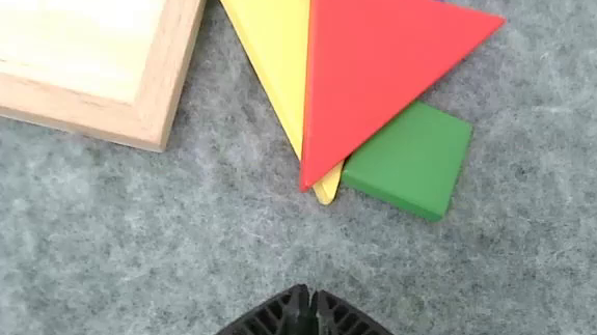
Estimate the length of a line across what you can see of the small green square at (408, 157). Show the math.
Real size ≈ 3.5 cm
Edge pixels: (389, 203), (429, 107)
Apparent size = √((429 − 389)² + (203 − 107)²) = 104 px
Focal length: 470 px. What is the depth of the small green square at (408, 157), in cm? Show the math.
Depth = focal length × real size ÷ apparent size = 470 × 3.5 ÷ 104 = 15.8 cm
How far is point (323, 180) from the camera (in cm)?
14.7
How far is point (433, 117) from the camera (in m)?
0.158
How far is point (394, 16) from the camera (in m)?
0.152
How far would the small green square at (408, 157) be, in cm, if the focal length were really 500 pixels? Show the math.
Depth = focal length × real size ÷ apparent size = 500 × 3.5 ÷ 104 = 16.8 cm
